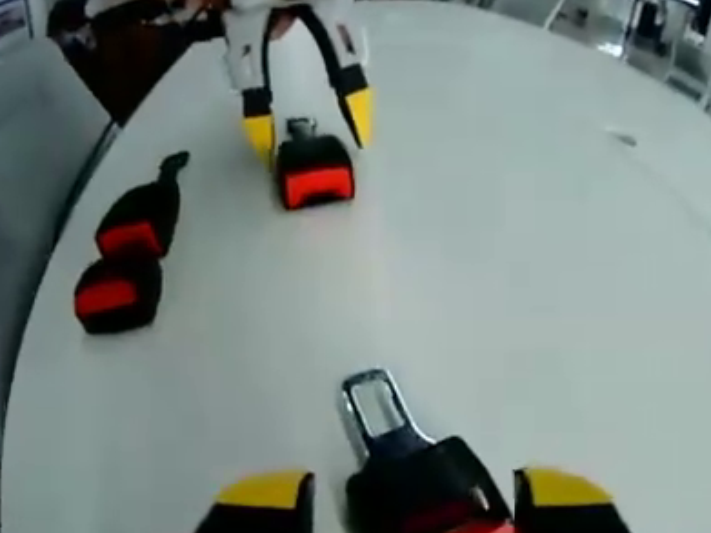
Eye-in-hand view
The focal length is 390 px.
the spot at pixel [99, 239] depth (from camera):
20.3 cm.
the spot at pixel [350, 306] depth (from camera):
19.7 cm.
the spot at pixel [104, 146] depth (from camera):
38.8 cm.
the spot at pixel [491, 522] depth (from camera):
9.5 cm.
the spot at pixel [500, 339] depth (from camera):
17.7 cm.
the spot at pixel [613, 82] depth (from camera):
58.4 cm.
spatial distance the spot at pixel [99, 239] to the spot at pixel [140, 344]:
7.7 cm.
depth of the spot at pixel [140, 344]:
18.4 cm.
